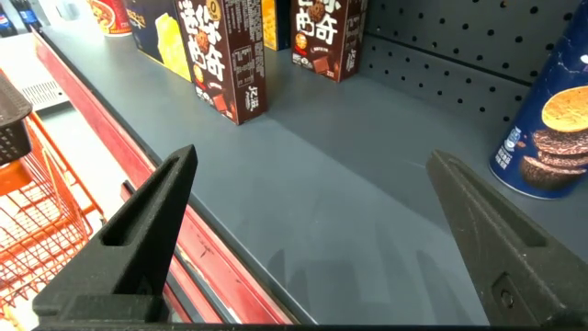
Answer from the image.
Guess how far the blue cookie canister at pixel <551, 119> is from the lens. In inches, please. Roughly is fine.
9 in
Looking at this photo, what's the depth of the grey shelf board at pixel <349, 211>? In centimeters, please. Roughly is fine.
26 cm
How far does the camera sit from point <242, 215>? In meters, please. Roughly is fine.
0.25 m
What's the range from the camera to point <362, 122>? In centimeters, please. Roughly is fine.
35 cm
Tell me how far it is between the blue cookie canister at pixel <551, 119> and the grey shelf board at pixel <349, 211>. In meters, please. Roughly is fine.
0.17 m
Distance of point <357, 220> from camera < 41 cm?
yes
